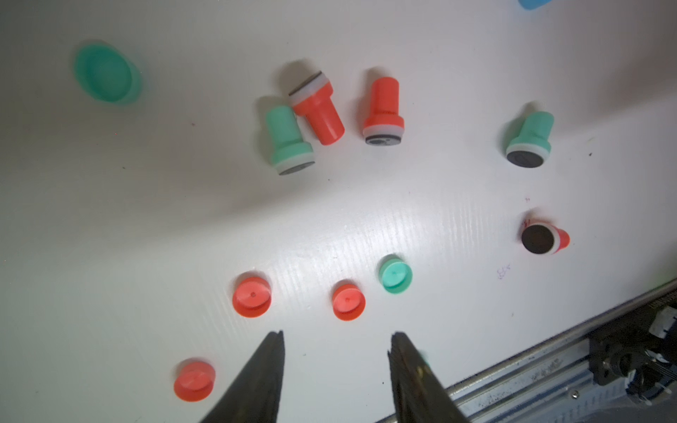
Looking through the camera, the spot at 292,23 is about 5.6 inches away.
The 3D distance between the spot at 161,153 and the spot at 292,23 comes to 4.2 inches.
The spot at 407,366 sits 2.9 inches from the camera.
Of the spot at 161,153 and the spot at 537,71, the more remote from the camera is the spot at 537,71.
